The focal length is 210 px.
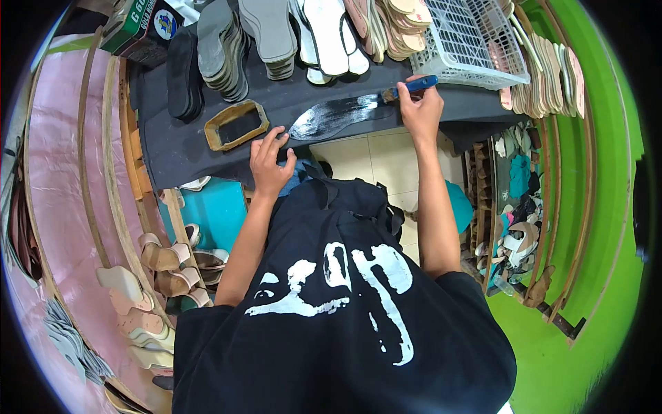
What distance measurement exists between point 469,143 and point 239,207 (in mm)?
1230

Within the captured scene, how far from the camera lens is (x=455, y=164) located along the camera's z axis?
4.303 feet

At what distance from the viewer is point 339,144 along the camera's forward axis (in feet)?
4.086

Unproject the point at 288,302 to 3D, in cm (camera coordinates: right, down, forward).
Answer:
(-4.4, 11.5, 23.8)

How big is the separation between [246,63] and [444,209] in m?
0.542

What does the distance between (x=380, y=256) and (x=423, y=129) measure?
233 millimetres

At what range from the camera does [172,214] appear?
504 mm

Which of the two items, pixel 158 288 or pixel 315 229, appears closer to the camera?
pixel 315 229

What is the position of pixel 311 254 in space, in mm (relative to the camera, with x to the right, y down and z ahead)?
(-20, 69, 314)

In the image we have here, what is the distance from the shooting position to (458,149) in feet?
3.721

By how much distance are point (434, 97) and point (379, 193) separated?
0.254 metres

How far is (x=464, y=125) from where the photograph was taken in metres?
0.910

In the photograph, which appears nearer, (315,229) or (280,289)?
(280,289)

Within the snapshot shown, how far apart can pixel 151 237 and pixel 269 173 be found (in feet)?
1.535

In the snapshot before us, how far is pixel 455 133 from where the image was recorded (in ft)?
3.383

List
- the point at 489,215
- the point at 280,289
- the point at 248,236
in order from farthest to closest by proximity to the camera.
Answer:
the point at 489,215 → the point at 248,236 → the point at 280,289

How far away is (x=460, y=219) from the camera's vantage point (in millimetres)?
1083

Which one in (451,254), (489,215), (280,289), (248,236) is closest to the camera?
(280,289)

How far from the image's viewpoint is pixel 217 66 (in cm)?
28.3

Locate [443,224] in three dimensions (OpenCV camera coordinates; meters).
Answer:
(0.217, 0.031, 0.347)

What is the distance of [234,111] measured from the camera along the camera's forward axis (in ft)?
1.278

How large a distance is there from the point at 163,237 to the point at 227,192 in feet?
1.515

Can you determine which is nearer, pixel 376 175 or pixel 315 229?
pixel 315 229
